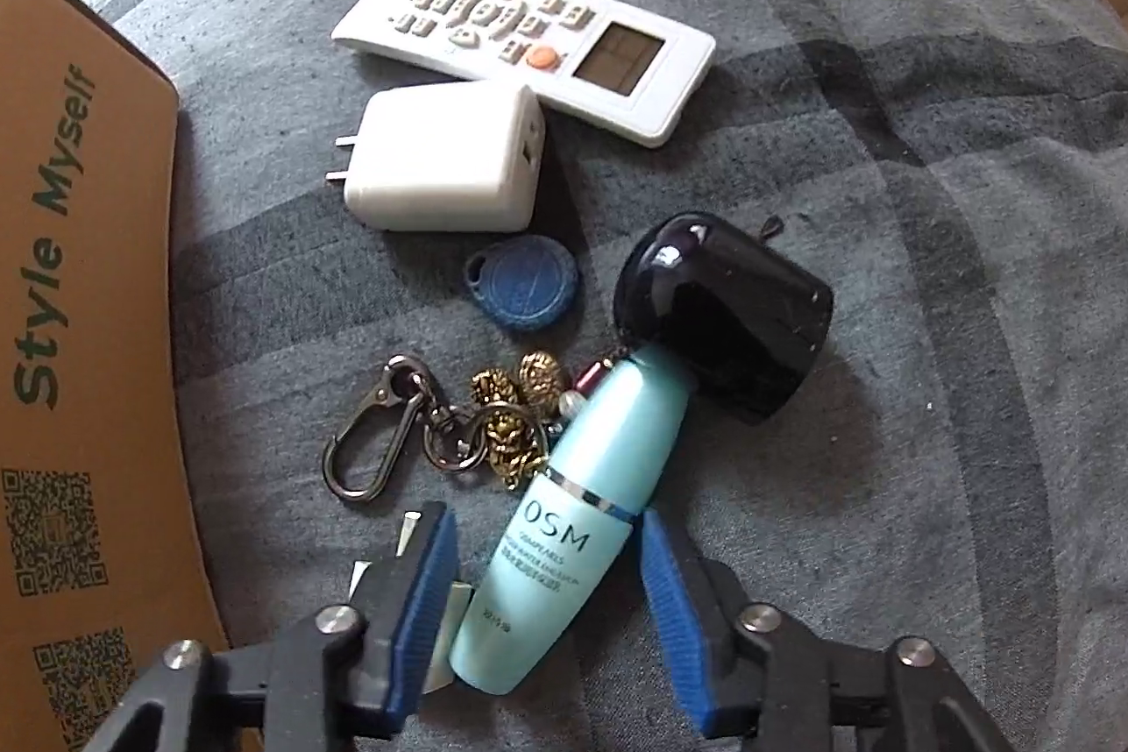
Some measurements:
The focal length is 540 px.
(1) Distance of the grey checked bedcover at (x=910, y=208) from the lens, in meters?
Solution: 0.125
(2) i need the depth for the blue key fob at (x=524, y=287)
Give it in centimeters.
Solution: 14.2
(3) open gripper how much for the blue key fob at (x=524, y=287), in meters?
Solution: 0.028
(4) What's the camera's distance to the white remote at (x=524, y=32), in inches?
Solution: 5.6
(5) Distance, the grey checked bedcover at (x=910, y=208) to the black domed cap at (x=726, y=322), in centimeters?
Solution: 8.2
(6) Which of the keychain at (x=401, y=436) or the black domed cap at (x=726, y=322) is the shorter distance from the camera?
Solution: black domed cap
